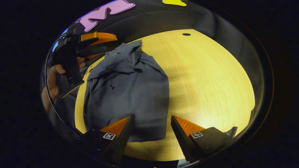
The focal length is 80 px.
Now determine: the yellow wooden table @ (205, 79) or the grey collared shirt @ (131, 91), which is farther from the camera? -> The grey collared shirt, by depth.
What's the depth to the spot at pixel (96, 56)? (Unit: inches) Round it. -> The spot at pixel (96, 56) sits about 21 inches away.
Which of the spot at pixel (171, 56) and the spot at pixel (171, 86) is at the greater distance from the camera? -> Looks like the spot at pixel (171, 56).
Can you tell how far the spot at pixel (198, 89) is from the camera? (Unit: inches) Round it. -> Somewhere near 7 inches.
